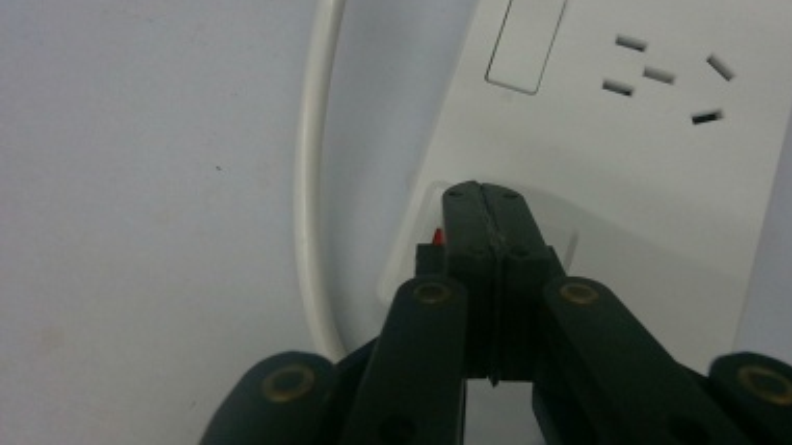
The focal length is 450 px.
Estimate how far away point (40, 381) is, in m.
0.135
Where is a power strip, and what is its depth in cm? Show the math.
Position in the image: (620, 100)
Opposite edges: (451, 85), (775, 165)
Span in pixels = sqrt((775 - 451)^2 + (165 - 85)^2) = 334 px
Physical span: about 8.3 cm
Depth = focal length * physical span / span in pixels = 450 * 8.3 / 334 = 11.2 cm
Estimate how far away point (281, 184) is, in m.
0.141
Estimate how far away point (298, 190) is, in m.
0.123
